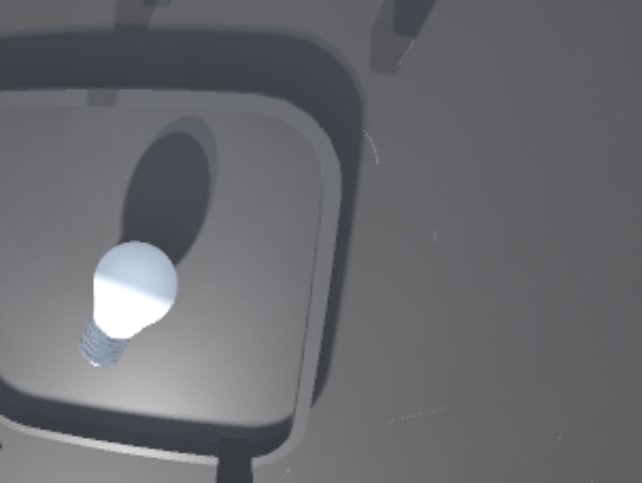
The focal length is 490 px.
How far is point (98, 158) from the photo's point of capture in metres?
0.16

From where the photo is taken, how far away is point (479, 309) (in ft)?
0.63

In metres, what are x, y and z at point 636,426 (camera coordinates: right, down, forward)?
(0.191, 0.106, 0.233)

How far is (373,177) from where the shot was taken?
0.555 feet

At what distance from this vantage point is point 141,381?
192mm

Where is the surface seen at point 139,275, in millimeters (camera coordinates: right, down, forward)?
(-57, 11, 146)

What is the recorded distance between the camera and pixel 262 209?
6.59 inches

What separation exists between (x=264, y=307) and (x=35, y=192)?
3.87 inches

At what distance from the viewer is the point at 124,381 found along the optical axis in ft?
0.63

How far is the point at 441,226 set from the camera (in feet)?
0.58

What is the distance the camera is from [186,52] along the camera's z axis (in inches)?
5.83

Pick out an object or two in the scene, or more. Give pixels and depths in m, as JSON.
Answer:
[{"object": "tray", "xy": [160, 188], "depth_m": 0.162}, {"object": "bulb", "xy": [126, 298], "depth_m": 0.144}]
